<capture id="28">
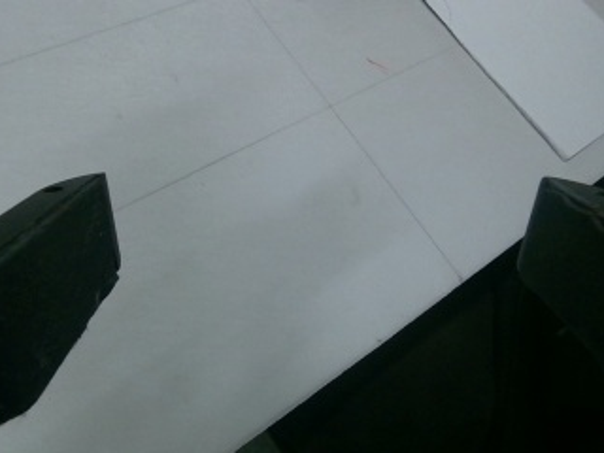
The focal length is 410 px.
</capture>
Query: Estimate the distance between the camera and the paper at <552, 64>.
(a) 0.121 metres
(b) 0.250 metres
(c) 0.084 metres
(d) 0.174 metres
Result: b
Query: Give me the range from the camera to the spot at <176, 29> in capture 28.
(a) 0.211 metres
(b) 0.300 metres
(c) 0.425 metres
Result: a
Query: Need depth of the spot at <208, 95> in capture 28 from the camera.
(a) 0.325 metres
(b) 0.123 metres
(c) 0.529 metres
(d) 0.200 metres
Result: d
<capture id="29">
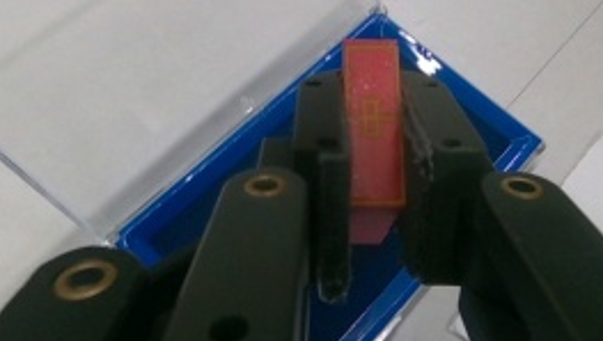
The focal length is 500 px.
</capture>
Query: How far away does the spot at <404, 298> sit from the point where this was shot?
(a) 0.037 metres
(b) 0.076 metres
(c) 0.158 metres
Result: c
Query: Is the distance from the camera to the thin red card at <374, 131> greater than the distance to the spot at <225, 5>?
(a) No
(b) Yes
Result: a
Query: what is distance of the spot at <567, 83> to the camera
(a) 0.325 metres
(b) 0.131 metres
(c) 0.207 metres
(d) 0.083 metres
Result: c
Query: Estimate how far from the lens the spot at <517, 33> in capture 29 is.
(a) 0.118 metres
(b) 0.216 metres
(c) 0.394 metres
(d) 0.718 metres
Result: b
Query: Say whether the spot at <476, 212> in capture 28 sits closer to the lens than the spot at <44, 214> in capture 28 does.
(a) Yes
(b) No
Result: b
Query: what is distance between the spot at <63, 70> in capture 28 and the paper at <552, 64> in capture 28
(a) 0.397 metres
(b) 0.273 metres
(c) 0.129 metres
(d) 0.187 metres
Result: b
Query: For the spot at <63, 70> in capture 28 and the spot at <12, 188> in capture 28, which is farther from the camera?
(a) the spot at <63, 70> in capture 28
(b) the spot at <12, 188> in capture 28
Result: a
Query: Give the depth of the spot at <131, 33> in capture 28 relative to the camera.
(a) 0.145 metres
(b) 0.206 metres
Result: b
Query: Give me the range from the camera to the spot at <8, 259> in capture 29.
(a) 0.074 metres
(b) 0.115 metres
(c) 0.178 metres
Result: c
